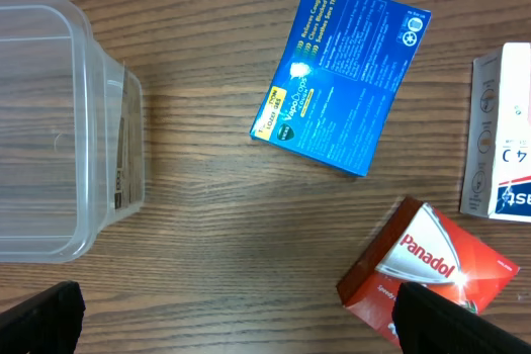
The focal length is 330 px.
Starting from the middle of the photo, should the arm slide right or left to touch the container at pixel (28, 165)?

Left

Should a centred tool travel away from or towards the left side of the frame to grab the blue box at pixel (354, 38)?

Away from

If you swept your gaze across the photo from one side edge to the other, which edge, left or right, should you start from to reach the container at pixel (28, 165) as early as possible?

Left

